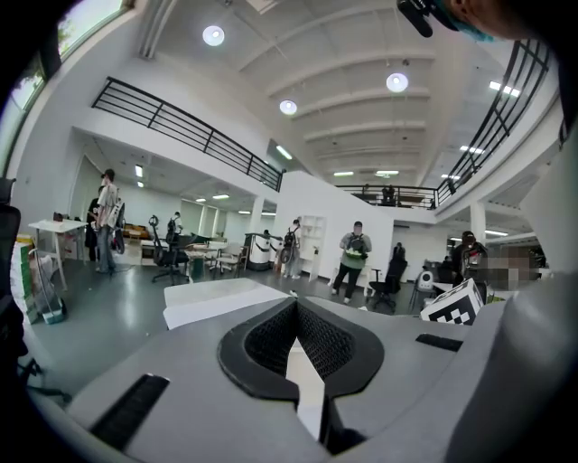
Between pixel (309, 194) and pixel (229, 155), the one that comes first in depth is pixel (229, 155).
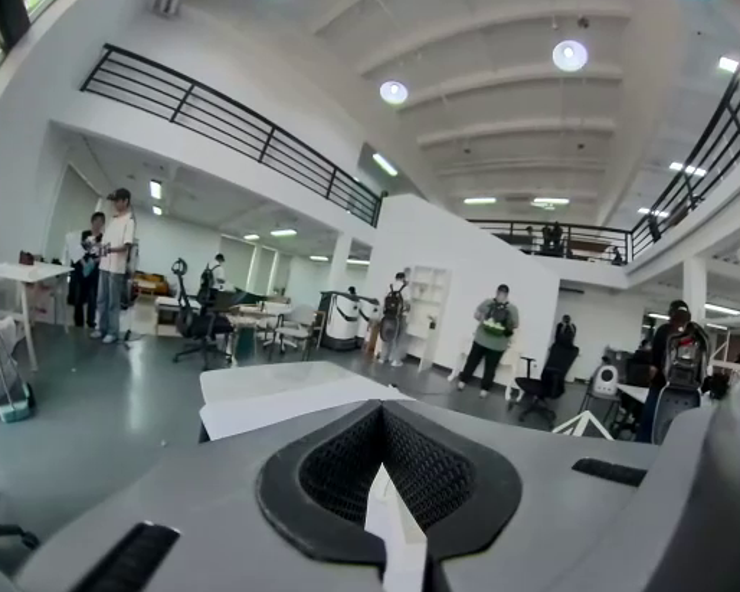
Between pixel (531, 133) and pixel (484, 392), the one that comes first in depth is pixel (484, 392).
